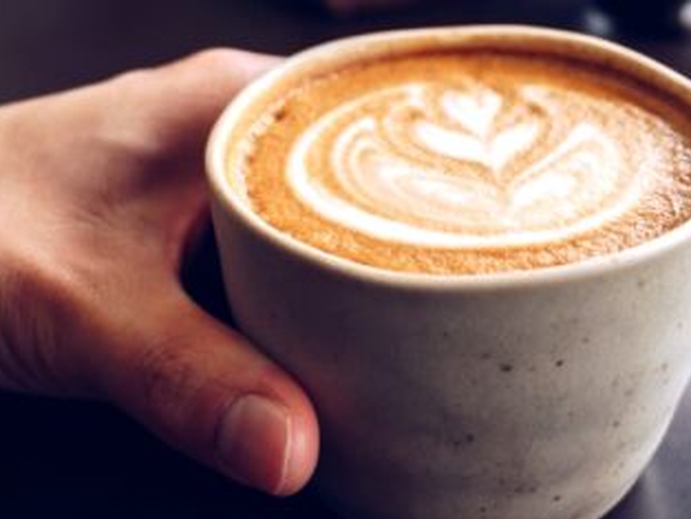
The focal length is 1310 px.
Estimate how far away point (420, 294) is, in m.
0.205
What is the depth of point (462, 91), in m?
0.295
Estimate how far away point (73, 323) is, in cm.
25.9
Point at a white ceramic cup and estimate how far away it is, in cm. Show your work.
Pixel: (477, 350)
Edge pixels: (226, 266), (676, 403)
Apparent size = √((676 - 226)² + (403 - 266)²) = 470 px
Actual size ≈ 8.0 cm
Distance = focal length × actual size / apparent size = 1310 × 8.0 / 470 = 22.3 cm
